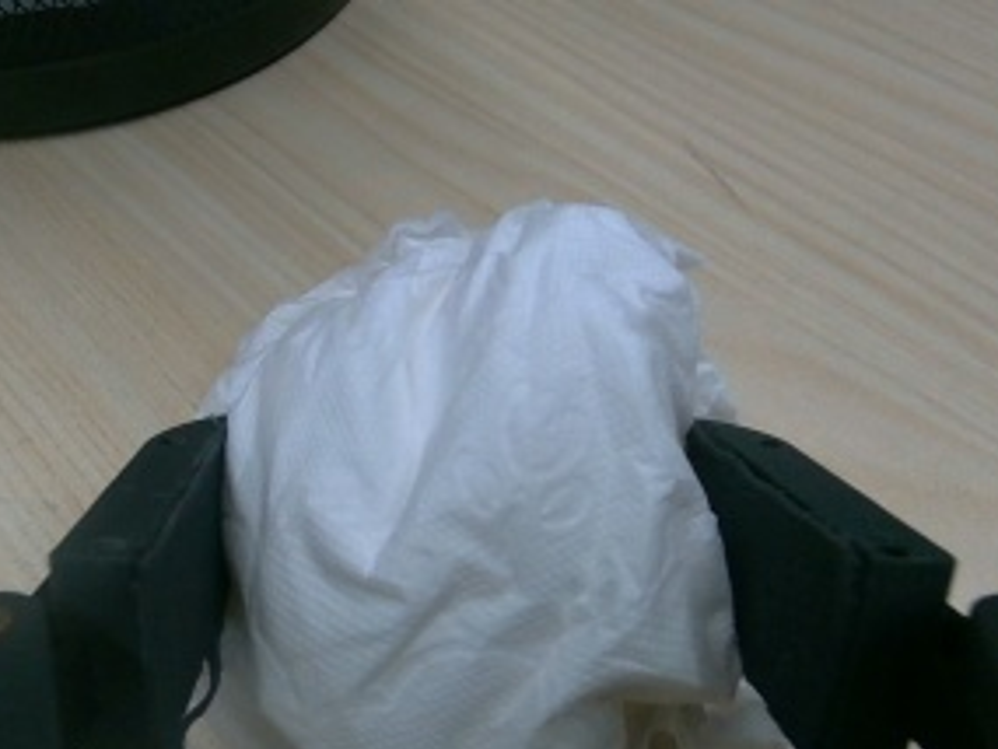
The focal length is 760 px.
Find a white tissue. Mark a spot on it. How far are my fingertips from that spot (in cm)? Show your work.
Where the fingertips would meet: pixel (451, 463), depth ≈ 11.2 cm
White tissue: pixel (477, 547), depth ≈ 6.9 cm
Ahead = object depth − fingertip depth = 6.9 − 11.2 = -4.3 cm
Right of the fingertips ≈ -0.1 cm
Down from the fingertips ≈ 0.5 cm
Distance = √(ahead² + right² + down²) = √((-4.3)² + (-0.1)² + 0.5²) = 4.3 cm
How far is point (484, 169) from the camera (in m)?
0.170
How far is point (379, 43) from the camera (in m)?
0.193
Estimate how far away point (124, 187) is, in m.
0.167
